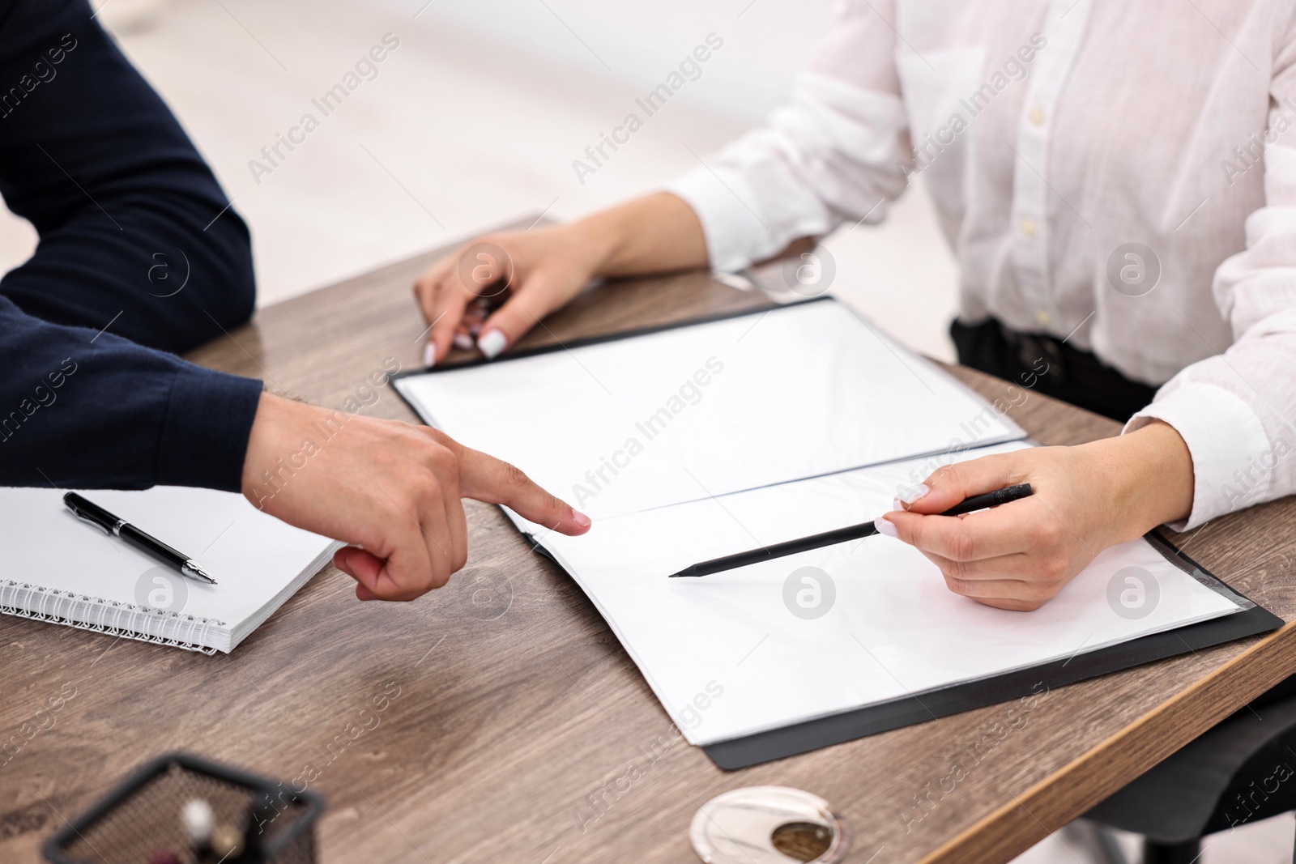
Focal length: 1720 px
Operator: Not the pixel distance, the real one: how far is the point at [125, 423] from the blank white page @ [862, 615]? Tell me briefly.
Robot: Somewhere around 36.1 cm.
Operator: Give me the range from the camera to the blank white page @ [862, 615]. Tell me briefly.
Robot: It's about 82.7 cm away.
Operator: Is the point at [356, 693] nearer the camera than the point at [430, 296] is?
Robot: yes
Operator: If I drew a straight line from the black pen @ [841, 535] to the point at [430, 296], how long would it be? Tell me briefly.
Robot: Roughly 37.7 cm.
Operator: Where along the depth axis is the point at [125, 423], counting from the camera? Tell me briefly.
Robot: Approximately 80.9 cm.
